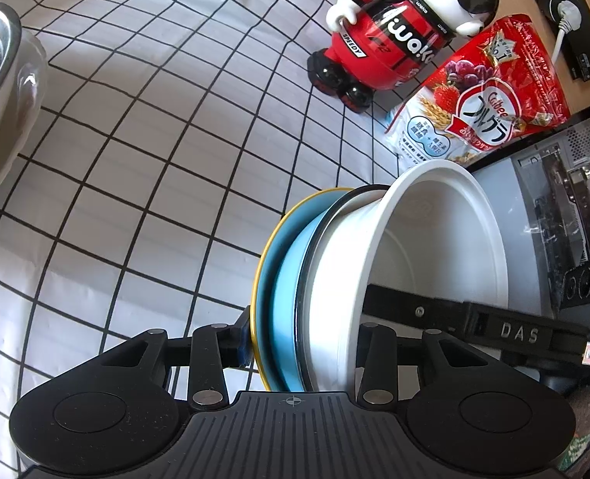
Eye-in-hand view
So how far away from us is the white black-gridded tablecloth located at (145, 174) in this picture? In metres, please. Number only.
0.167
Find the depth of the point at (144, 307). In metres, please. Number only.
0.147
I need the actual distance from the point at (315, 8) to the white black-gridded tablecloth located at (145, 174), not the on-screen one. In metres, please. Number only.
0.283
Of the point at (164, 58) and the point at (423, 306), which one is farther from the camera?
point at (164, 58)
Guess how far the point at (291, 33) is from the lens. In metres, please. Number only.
0.280
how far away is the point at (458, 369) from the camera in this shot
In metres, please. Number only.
0.065
